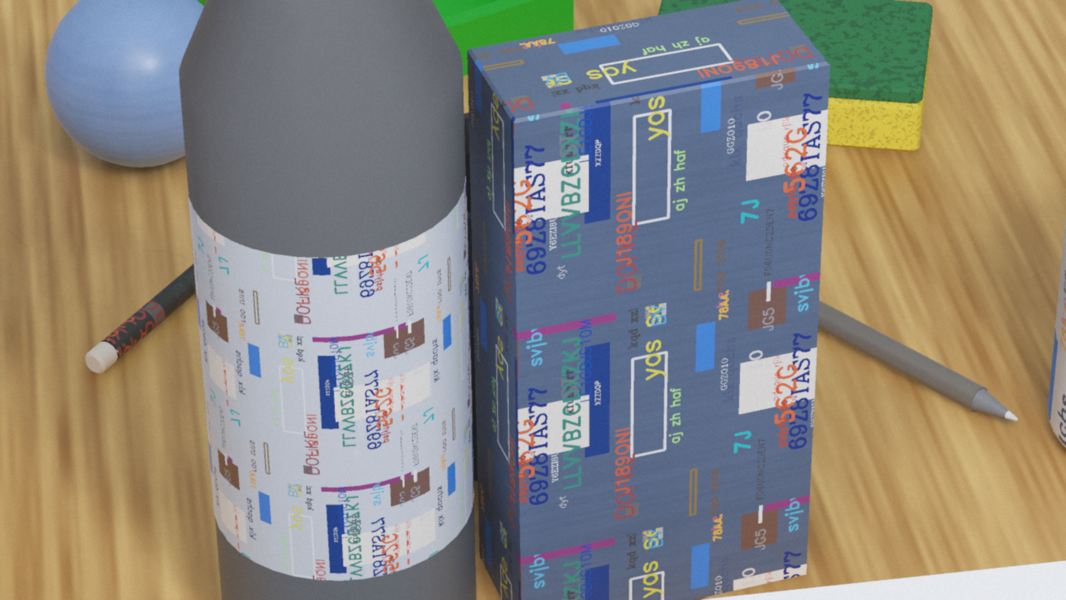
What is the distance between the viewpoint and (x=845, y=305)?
3.689ft

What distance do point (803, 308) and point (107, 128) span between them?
1.045 ft

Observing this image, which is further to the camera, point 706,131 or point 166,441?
point 166,441

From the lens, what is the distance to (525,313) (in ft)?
3.010

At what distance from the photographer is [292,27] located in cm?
85.6

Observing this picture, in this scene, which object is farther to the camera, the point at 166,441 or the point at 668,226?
the point at 166,441

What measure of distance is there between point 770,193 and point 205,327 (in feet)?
0.528

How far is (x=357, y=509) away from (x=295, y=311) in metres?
0.069

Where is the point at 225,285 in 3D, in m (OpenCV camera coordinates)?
(-0.083, -0.004, 0.900)

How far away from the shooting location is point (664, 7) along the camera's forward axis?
1238 millimetres

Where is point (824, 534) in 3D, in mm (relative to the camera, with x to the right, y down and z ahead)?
(89, 72, 1023)

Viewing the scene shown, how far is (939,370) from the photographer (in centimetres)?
107.8

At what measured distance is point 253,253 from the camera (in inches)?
34.90

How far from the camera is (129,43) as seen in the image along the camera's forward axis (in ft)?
3.796

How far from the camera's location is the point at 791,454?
978 mm

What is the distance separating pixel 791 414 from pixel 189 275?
0.829ft
